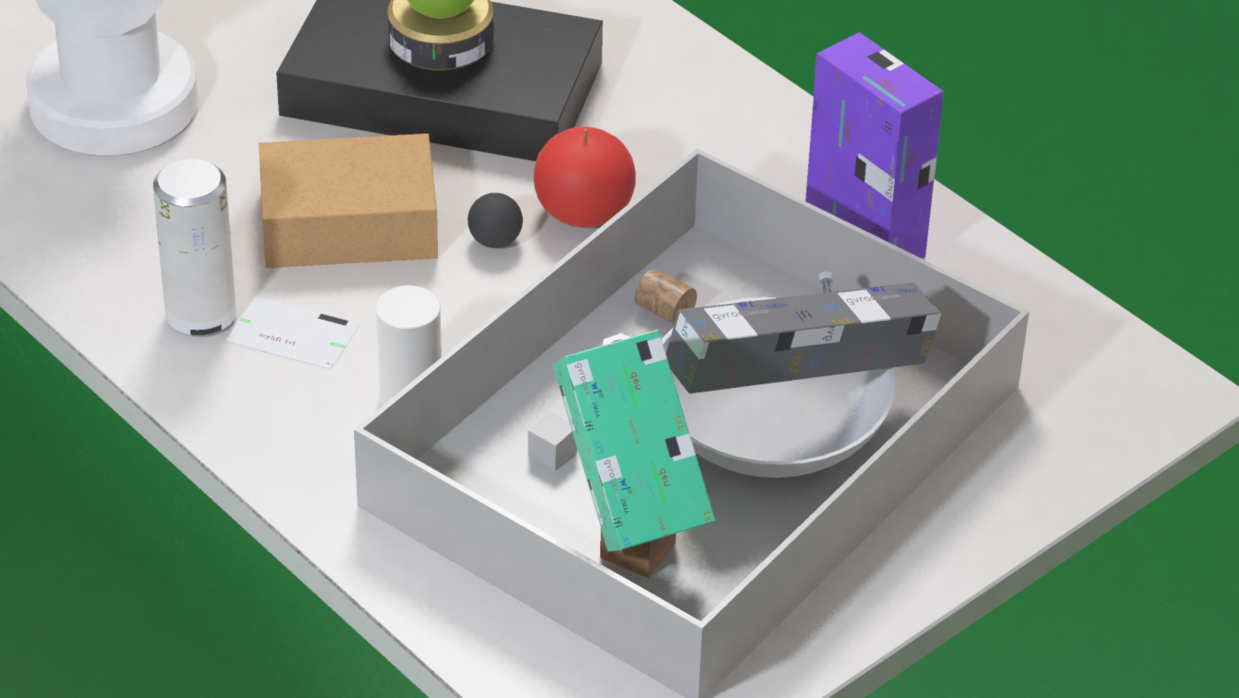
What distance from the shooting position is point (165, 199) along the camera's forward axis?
7.703 ft

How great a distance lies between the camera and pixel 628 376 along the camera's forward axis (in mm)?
2168

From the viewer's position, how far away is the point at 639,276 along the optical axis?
249.1 centimetres

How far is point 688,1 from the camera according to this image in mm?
4160

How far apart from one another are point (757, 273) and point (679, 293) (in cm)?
9.1

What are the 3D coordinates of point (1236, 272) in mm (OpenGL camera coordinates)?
(718, 89, -3788)

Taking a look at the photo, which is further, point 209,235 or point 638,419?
point 209,235

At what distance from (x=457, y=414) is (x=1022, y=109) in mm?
1793

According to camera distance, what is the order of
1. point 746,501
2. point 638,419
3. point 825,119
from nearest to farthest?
point 638,419, point 746,501, point 825,119

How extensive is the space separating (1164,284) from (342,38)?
1.430 m

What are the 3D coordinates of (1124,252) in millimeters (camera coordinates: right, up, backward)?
(591, 112, -3810)

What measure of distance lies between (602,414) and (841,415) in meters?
0.269

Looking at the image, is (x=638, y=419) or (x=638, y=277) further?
(x=638, y=277)

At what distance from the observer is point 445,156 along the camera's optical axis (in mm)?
2600

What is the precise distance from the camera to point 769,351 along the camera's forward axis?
2.273 metres

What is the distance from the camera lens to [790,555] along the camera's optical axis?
2.193m

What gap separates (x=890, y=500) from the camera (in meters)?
2.299
